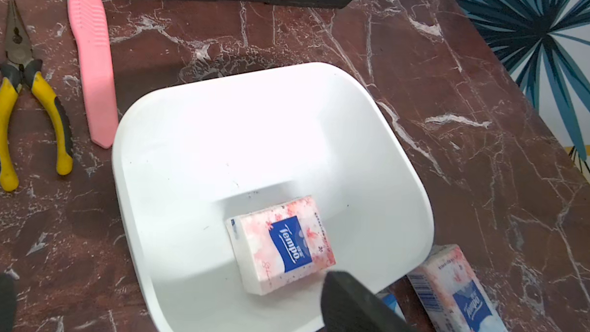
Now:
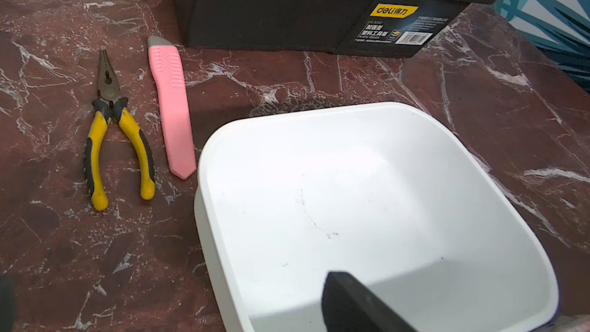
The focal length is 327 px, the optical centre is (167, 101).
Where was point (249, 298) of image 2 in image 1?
[166, 265]
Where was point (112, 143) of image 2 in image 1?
[25, 112]
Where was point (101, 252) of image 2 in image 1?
[13, 234]
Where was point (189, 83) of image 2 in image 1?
[115, 39]
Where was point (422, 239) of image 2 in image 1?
[333, 189]
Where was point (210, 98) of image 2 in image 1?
[138, 56]
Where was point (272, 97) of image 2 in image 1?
[204, 54]
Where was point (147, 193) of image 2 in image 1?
[63, 169]
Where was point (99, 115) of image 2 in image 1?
[6, 82]
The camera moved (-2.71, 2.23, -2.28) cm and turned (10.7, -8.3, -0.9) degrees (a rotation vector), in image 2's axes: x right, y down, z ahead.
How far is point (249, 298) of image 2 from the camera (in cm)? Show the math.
Same point in image 1: (166, 265)
Lens distortion: small, but non-square pixels can throw off triangulation
Estimated depth ≈ 24.0 cm
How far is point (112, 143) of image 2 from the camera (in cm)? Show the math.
Same point in image 1: (25, 112)
Lens distortion: small
With the camera's turn undone = (25, 112) rotated by (-10.7, 8.3, 0.9) degrees = (75, 170)
Shift in x = 75 - 112 = -37 px
Pixels from centre = 75 - 167 = -92 px
Depth = (focal length × move right - pixels from centre × move ahead) / shift = (327 × (-2.71) - (-92) × (-2.28)) / (-37) = (-886.17 - 209.76) / (-37) = -1095.93 / (-37) = 29.6 cm
